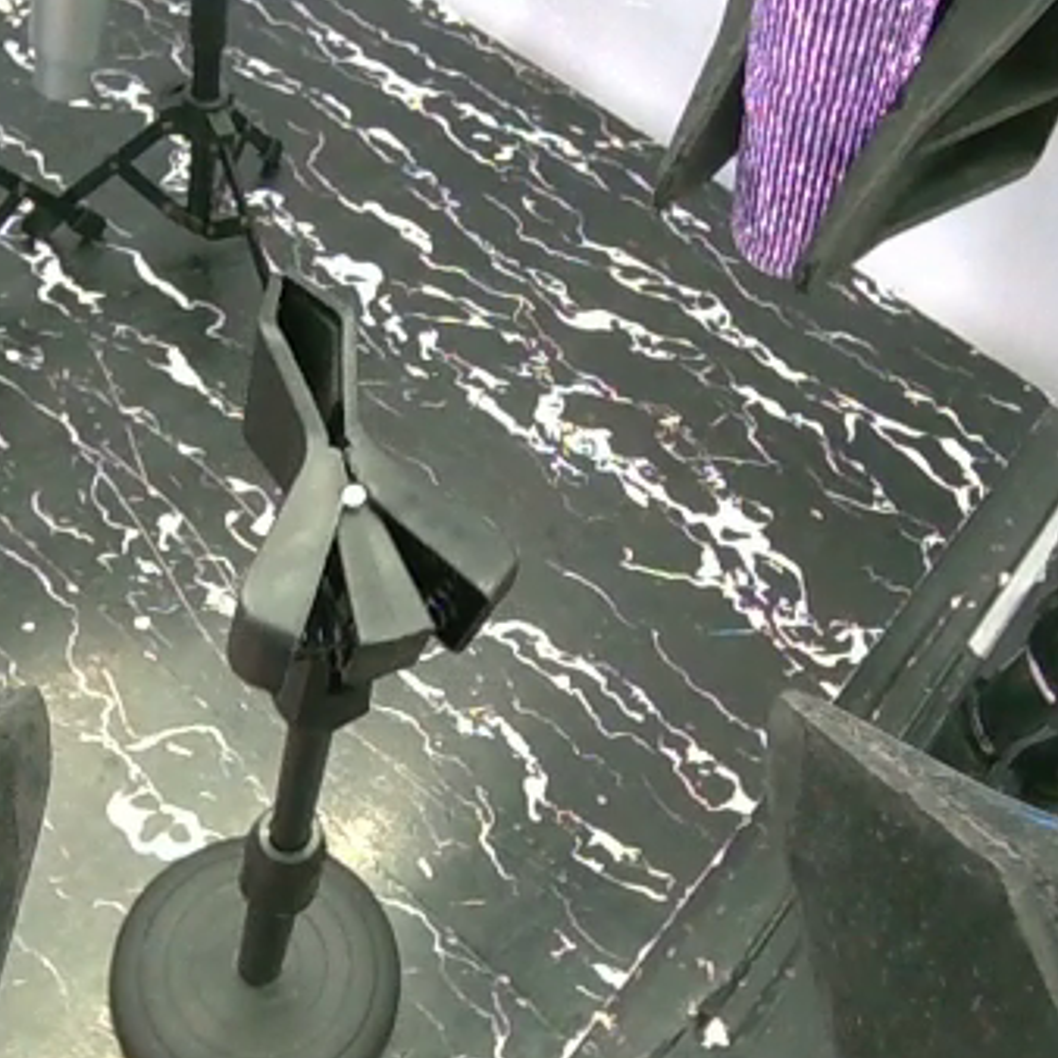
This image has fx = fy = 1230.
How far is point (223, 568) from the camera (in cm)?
57.3
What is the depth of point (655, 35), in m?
0.815
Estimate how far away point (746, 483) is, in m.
0.662
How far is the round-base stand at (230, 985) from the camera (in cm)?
46.1
